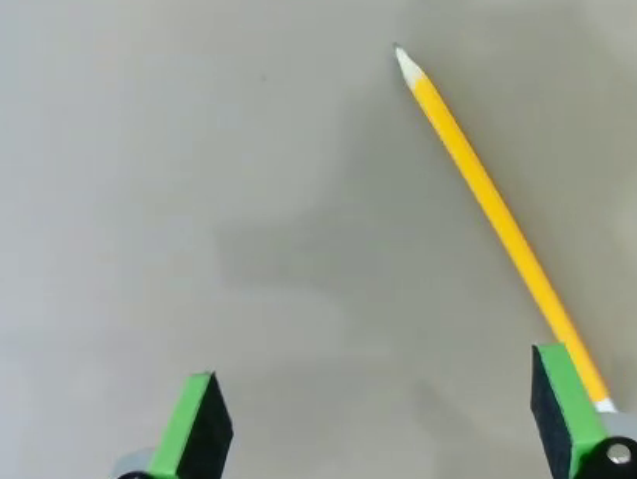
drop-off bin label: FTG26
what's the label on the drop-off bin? FTG26
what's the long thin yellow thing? a pencil
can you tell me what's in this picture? a pencil is lying on a plain grey surface, with the green and black fingers of a gripper at the bottom edge.
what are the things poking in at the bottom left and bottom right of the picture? those are the gripper's fingers.
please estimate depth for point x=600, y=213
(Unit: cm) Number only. 19.3
